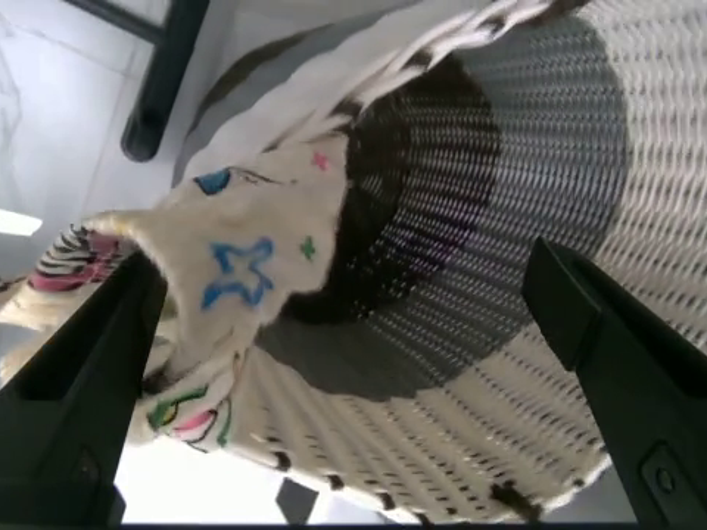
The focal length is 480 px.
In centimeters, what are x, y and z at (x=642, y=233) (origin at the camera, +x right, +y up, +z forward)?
(29.3, 3.2, 50.5)

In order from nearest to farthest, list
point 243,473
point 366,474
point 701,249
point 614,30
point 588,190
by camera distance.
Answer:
point 366,474 → point 614,30 → point 701,249 → point 588,190 → point 243,473

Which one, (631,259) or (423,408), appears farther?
(631,259)

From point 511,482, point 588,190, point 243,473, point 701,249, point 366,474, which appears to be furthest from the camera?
point 243,473

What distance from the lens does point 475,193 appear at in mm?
636

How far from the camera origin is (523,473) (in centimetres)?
33.9

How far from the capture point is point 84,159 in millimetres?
501

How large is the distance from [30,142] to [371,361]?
0.424 meters

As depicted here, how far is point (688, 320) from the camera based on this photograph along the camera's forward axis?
426 mm

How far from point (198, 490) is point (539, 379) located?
1.765 ft

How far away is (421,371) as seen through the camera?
18.40 inches

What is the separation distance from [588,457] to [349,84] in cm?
31.1

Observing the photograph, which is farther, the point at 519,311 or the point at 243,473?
the point at 243,473

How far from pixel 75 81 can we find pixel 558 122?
0.520 meters

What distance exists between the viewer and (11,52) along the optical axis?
44.3cm

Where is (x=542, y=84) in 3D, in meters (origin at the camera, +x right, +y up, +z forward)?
(0.190, 0.182, 0.494)

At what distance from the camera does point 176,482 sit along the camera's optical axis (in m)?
0.671

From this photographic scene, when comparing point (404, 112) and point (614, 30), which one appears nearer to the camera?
point (614, 30)

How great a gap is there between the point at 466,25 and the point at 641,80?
336 millimetres

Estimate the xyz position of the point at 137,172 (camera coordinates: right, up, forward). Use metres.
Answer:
(-0.252, 0.107, 0.532)

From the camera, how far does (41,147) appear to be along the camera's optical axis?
47.7cm

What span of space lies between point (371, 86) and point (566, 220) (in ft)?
1.481

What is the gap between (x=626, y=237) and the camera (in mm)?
513
